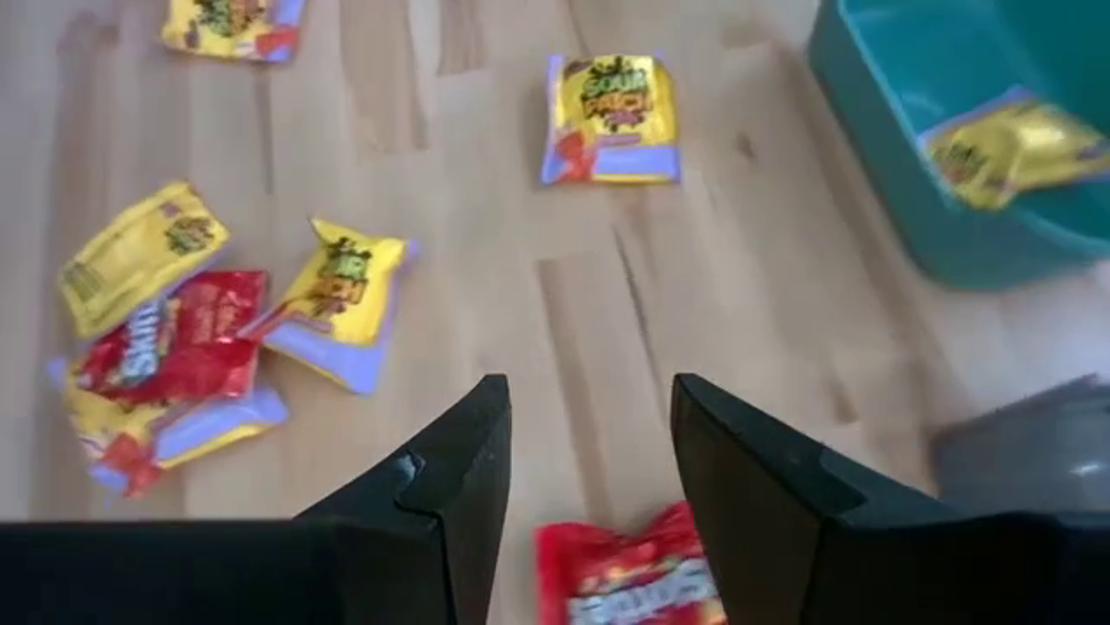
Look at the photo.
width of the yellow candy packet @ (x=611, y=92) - 7 centimetres
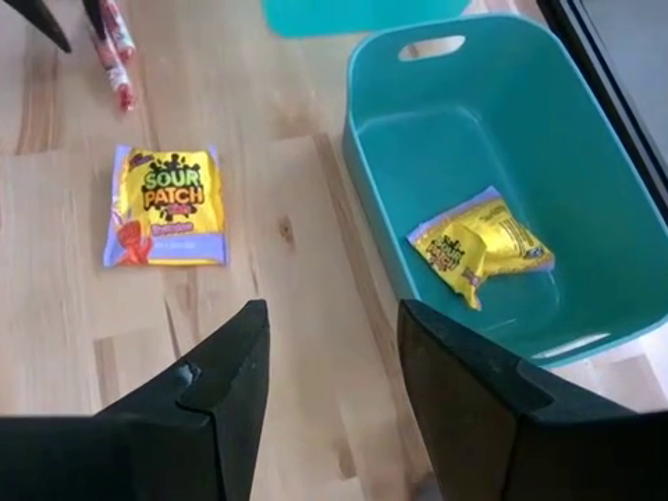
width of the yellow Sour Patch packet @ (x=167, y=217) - 7 centimetres
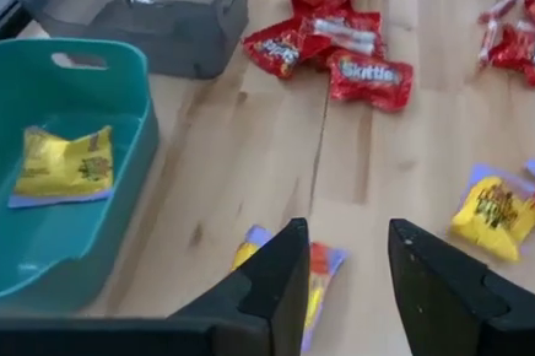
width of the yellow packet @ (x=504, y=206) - 6 centimetres
